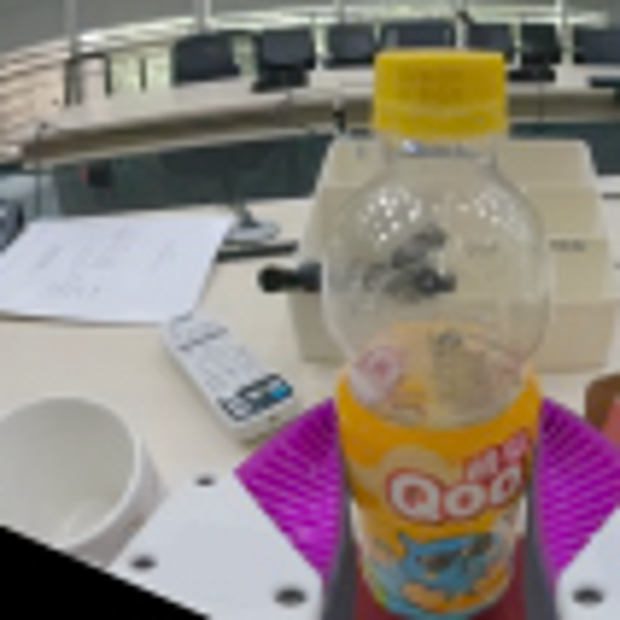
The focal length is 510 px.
1. How far is it from the spot at (581,2) over to the spot at (535,119)?
[1] 177.8 cm
[2] 299.6 cm
[3] 105.5 cm
[4] 504.8 cm
4
2. Camera-to-spot at (535,119) range?
[1] 150.8 cm
[2] 295.9 cm
1
3. Find the real distance, not the image one, between the spot at (236,365) and the spot at (32,38).
[1] 541.2 cm
[2] 328.2 cm
[3] 199.0 cm
1
4. Between the spot at (32,38) and the spot at (236,365), which is at greater depth?
[1] the spot at (236,365)
[2] the spot at (32,38)
2
5. Could you figure out which of the spot at (581,2) and the spot at (78,336) is farther away?
[1] the spot at (78,336)
[2] the spot at (581,2)
2
6. Estimate the distance from the camera to the spot at (207,418).
[1] 32.6 cm
[2] 58.0 cm
[3] 18.3 cm
[4] 10.3 cm
1
